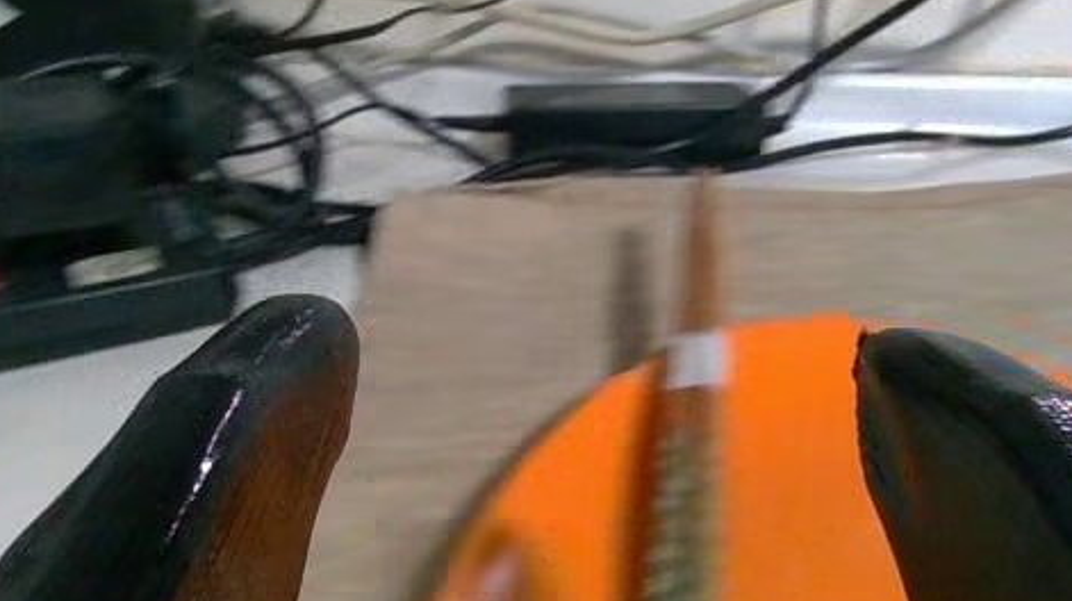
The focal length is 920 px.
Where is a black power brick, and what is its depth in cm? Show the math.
Pixel: (570, 114)
Opposite edges: (499, 122), (781, 122)
Size in pixels = 781 − 499 = 282 px
Physical size ≈ 15.0 cm
Depth = focal length × physical size ÷ size in pixels = 920 × 15.0 ÷ 282 = 48.9 cm
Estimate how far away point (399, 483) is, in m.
0.23
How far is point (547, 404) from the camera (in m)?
0.25
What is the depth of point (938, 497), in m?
0.08
